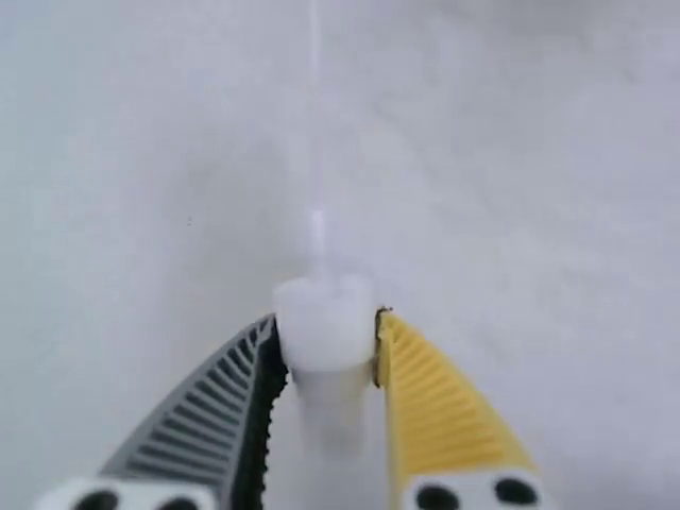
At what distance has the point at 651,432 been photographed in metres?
0.143

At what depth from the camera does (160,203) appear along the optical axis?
0.664ft

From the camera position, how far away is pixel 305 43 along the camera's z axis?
167 millimetres

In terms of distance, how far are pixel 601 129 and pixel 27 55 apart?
0.783ft

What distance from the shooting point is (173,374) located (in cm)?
21.6

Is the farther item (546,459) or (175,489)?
(546,459)

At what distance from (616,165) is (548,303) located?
4.4cm

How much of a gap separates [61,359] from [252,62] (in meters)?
0.179

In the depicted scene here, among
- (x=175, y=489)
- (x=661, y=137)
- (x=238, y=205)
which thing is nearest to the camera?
(x=175, y=489)

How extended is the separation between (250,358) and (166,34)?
0.143 metres

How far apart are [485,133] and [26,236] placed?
22.3 centimetres

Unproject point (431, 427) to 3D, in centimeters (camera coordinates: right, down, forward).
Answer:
(1.7, 3.2, 9.0)

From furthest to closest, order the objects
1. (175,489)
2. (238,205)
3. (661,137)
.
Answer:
1. (238,205)
2. (661,137)
3. (175,489)

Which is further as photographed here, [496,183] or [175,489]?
[496,183]

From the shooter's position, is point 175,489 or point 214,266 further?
point 214,266

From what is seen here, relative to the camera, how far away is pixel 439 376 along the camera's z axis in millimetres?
104

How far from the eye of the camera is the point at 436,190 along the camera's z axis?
15.7cm

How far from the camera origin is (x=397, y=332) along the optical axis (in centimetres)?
11.9

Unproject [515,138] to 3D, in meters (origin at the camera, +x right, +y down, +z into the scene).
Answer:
(0.053, -0.035, 0.145)

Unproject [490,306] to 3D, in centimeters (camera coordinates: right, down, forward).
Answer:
(4.8, 1.7, 15.6)

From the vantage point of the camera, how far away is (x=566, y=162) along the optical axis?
14.1 cm

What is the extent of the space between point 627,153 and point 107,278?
0.692ft

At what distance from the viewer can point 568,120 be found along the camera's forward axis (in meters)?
0.139
